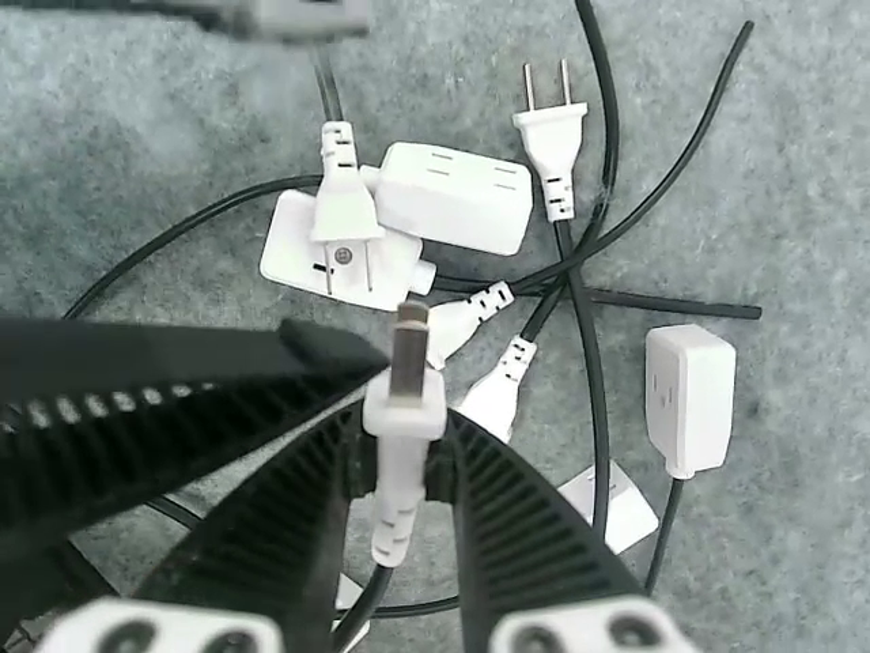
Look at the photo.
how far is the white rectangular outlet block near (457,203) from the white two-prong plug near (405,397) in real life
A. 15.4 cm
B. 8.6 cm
B

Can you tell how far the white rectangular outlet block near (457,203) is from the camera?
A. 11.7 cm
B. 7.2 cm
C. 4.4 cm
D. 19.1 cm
D

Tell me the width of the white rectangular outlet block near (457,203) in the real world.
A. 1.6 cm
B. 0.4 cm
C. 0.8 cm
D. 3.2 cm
D

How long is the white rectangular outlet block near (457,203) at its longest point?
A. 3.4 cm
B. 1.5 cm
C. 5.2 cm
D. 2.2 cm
C

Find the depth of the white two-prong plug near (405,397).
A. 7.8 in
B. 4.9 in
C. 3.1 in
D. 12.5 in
B

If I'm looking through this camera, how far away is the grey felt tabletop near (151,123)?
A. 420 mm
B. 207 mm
B

